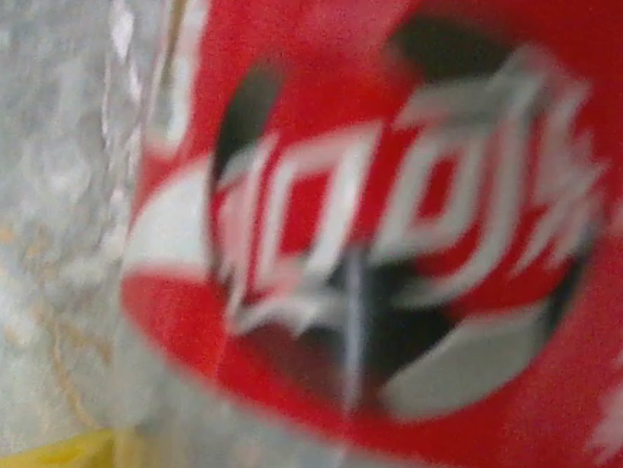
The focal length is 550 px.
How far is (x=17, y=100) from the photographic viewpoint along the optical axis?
0.274 ft

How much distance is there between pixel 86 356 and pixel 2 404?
0.054 feet

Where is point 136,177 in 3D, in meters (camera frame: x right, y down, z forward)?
(-0.027, -0.009, 0.086)

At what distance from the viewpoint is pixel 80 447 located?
3.26 inches

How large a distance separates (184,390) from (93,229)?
0.100 feet

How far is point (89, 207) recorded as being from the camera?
8.7 cm

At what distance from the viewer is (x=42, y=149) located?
3.35 inches

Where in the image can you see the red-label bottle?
(421, 229)

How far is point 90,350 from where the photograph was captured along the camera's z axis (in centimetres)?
9.2

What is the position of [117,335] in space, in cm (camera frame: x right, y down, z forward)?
(-3.1, 1.6, 9.0)

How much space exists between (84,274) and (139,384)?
2.0 cm

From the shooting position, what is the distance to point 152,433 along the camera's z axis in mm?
94

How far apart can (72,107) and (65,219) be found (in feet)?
0.057

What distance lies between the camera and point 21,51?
0.269 ft

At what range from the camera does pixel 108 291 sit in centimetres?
9.0
